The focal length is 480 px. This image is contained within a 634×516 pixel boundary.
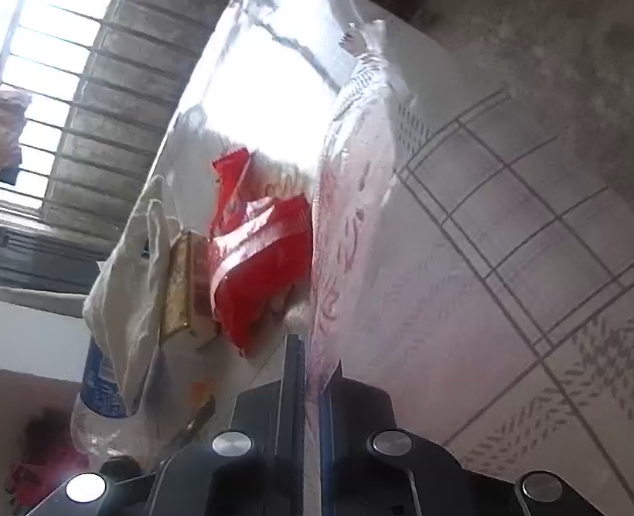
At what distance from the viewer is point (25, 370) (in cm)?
120.5

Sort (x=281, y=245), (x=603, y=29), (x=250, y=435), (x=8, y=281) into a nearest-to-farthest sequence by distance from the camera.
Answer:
(x=250, y=435) < (x=281, y=245) < (x=603, y=29) < (x=8, y=281)

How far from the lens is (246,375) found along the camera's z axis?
26.2cm

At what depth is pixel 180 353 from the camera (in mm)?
349

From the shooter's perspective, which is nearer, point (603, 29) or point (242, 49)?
point (242, 49)

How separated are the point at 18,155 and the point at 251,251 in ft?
6.798

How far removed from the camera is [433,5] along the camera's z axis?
2.980ft

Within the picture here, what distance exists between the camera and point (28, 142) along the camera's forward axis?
2.065 metres

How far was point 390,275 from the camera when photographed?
185 millimetres

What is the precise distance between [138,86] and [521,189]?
2.370 meters

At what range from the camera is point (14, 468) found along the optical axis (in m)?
1.191

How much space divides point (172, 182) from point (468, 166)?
34.9 cm

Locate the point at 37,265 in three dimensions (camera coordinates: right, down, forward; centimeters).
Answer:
(-111.6, 4.2, 167.0)

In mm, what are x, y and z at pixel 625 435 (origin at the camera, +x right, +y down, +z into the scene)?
(80, 48, 99)

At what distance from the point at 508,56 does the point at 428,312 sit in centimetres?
72.6

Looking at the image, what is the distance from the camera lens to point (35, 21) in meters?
1.722

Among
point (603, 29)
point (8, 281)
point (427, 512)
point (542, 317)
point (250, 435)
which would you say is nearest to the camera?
point (427, 512)

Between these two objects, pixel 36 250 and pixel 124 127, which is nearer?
pixel 36 250

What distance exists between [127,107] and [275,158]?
224.6 cm

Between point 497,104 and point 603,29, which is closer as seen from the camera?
point 497,104

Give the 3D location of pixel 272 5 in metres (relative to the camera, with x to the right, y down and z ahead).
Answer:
(-0.035, -0.198, 0.336)

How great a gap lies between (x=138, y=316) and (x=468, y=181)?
254 millimetres

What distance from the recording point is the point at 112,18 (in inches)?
74.20
